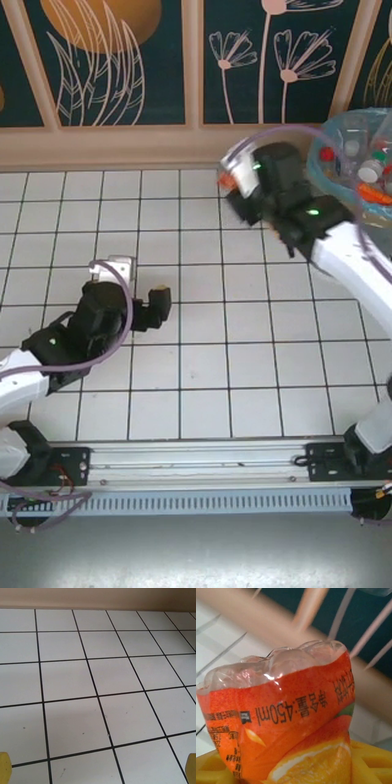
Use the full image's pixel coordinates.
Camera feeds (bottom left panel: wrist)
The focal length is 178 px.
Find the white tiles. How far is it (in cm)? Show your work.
Pixel: (65, 722)
Edge pixels: (47, 730), (104, 722)
Size in pixels = sqrt((104 - 47)^2 + (730 - 722)^2) = 58 px
Actual size: about 9.4 cm
Distance from the camera = focal length * actual size / size in pixels = 178 * 9.4 / 58 = 28.8 cm
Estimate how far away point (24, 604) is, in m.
0.48
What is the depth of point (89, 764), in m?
0.26
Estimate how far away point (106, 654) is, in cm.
40.8
